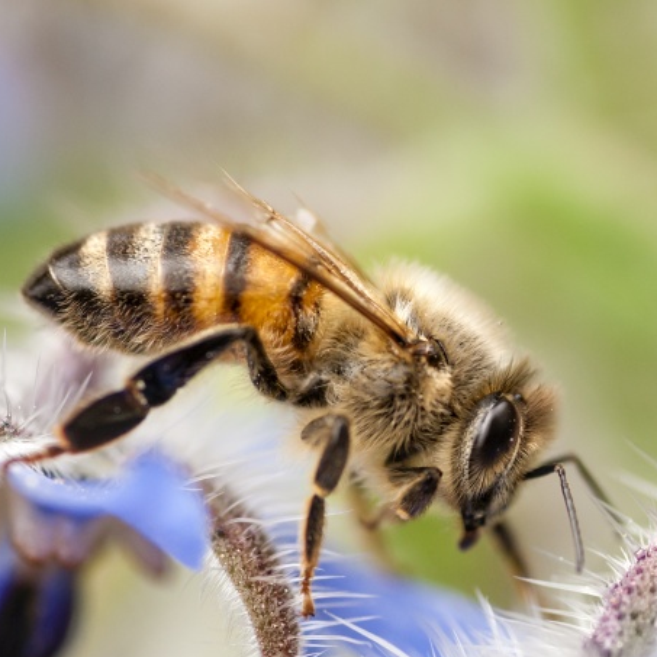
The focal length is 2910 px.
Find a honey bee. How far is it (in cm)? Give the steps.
Position in the image: (319, 358)
Edge pixels: (48, 260), (596, 485)
Size in the image = sqrt((596 - 48)^2 + (485 - 260)^2) = 592 px
Real size ≈ 1.6 cm
Distance from the camera = focal length * real size / size in the image = 2910 * 1.6 / 592 = 7.9 cm
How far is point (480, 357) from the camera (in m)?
0.079
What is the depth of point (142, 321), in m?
0.076
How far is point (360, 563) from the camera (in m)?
0.079
